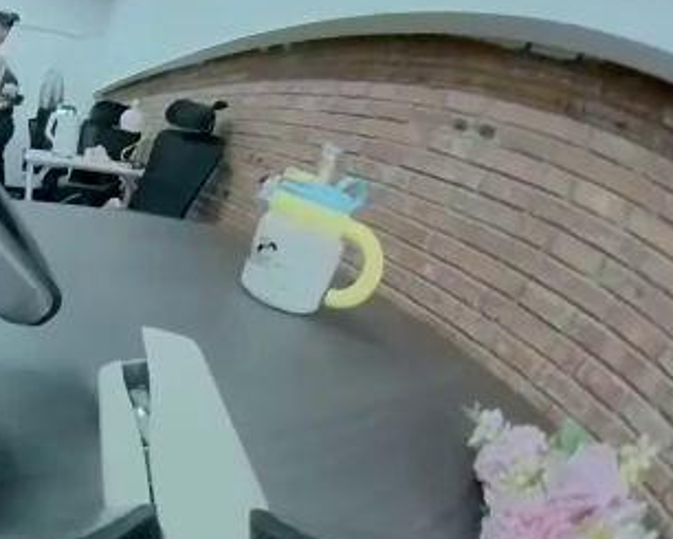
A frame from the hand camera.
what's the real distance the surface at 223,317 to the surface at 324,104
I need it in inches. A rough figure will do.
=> Around 39 inches.
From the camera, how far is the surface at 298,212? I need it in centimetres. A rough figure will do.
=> Around 42 centimetres.
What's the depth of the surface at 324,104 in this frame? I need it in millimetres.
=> Around 1137 millimetres.
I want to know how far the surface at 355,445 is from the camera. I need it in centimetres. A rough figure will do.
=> Around 24 centimetres.
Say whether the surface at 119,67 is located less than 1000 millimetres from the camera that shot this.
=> No.
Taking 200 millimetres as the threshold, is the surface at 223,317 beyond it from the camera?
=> Yes.
